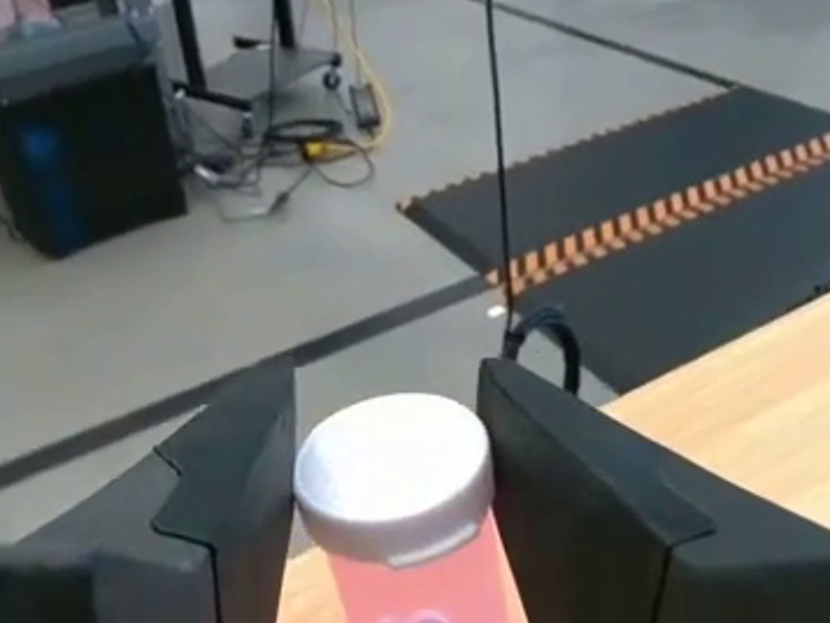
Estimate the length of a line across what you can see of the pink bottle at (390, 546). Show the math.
True span ≈ 2.1 cm
Edges: (329, 554), (493, 533)
Apparent span = √((493 − 329)² + (554 − 533)²) = 165 px
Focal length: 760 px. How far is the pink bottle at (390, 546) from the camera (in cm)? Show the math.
Depth = focal length × true span / apparent span = 760 × 2.1 / 165 = 9.7 cm
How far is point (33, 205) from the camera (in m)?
2.08
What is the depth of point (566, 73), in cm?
280.4
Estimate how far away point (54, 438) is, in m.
1.58
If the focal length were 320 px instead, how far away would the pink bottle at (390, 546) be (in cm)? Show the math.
Depth = focal length × true span / apparent span = 320 × 2.1 / 165 = 4.1 cm
